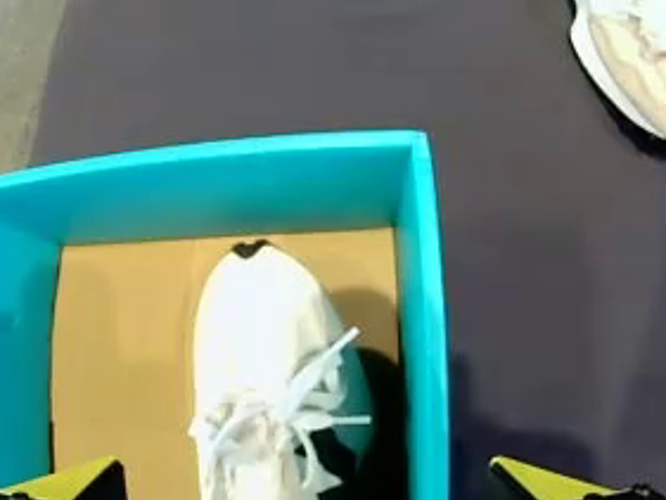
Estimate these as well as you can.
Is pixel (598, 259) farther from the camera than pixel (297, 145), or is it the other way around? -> pixel (598, 259)
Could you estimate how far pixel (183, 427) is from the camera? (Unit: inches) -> 13.3 in
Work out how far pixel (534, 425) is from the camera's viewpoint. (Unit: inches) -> 12.8 in
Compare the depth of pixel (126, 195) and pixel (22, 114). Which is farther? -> pixel (22, 114)
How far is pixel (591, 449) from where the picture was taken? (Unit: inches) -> 12.4 in
